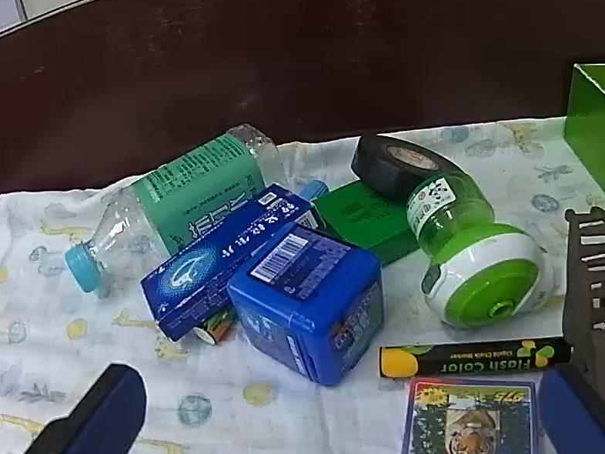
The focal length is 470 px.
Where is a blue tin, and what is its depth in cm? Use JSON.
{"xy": [308, 308], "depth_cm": 19.5}
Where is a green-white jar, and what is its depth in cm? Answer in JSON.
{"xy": [473, 255], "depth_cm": 20.2}
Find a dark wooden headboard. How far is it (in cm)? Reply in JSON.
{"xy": [315, 39], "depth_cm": 29.6}
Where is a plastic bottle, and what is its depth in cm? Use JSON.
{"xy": [169, 208], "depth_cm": 26.6}
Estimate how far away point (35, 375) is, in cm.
23.7
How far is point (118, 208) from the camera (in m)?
0.263
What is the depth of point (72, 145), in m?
0.317
